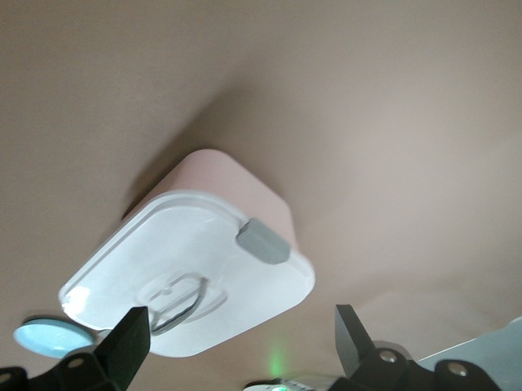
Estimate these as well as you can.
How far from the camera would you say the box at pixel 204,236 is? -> 13.4 inches
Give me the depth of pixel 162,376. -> 38.2 inches
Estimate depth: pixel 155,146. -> 17.8 inches
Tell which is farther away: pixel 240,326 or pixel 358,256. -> pixel 358,256
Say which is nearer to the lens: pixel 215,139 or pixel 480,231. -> pixel 215,139
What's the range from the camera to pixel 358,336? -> 4.7 inches
